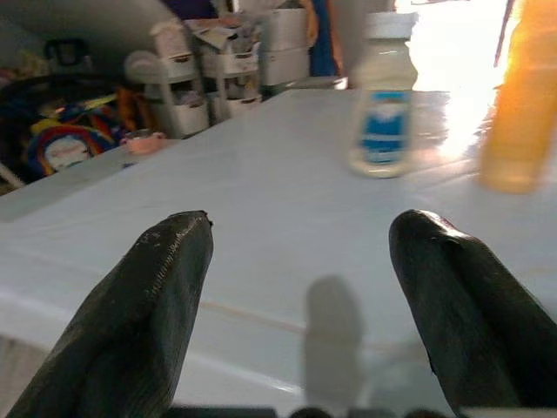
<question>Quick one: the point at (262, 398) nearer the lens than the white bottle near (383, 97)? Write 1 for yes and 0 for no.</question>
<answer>1</answer>
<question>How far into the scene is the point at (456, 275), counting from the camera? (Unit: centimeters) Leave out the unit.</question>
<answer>6.8</answer>
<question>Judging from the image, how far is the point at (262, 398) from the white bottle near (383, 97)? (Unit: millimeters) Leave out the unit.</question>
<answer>251</answer>
